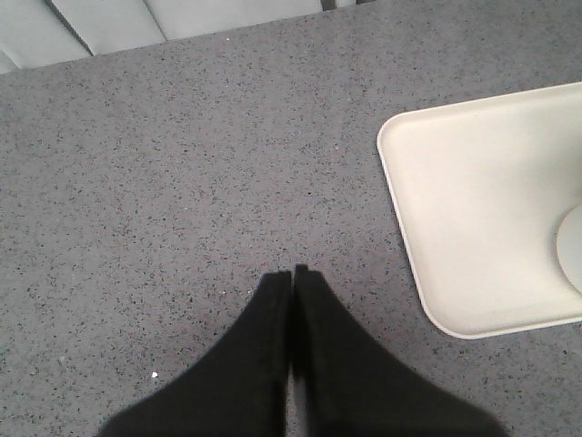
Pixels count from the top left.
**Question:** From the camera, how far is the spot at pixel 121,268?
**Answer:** The camera is 41.8 cm from the spot at pixel 121,268.

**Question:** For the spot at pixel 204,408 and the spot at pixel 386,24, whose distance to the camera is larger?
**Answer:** The spot at pixel 386,24 is further.

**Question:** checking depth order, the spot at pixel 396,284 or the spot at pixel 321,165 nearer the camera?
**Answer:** Closer: the spot at pixel 396,284

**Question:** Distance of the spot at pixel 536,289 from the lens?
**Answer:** Estimated at 37.4 cm.

